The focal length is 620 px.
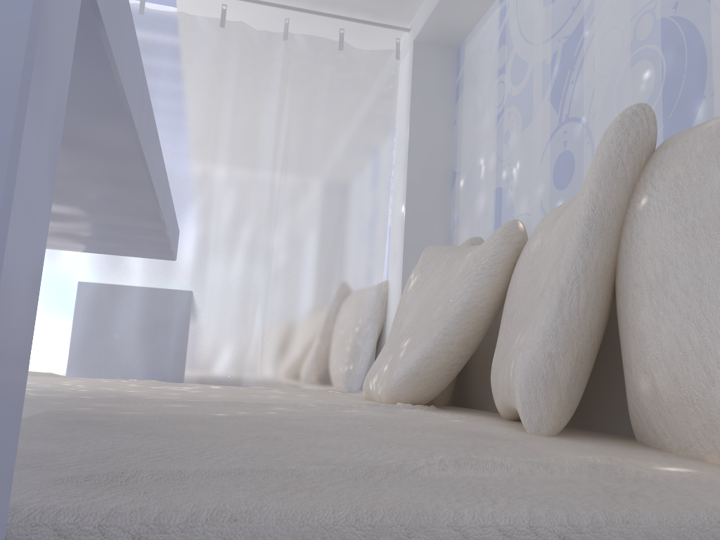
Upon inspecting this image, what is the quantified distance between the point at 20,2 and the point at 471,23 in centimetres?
248

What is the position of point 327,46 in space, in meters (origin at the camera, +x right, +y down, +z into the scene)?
(-0.14, -0.94, 2.63)

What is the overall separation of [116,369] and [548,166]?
1642 mm

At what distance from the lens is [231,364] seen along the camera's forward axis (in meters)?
2.36

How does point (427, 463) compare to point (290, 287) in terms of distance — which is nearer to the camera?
point (427, 463)

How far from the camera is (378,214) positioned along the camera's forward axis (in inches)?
102

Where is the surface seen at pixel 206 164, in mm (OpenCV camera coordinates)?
(-602, -415, 2444)

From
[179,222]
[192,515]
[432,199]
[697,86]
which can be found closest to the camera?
[192,515]

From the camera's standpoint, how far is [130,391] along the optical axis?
57.3 inches

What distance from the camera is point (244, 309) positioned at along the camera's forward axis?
7.82ft

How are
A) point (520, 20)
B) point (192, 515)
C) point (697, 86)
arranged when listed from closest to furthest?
1. point (192, 515)
2. point (697, 86)
3. point (520, 20)

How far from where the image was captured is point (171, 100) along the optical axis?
8.02ft

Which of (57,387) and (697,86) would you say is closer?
(697,86)

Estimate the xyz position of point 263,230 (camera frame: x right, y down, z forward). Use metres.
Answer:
(-0.38, -0.15, 2.46)

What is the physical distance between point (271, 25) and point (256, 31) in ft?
0.85

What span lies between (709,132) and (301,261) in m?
1.79

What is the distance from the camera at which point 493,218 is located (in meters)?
2.18

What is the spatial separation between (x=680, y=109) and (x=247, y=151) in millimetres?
1645

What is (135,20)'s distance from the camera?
245cm

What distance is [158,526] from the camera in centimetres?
34

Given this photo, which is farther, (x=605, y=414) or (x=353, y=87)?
(x=353, y=87)

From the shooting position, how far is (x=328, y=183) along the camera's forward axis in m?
2.55

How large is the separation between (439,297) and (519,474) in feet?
3.30
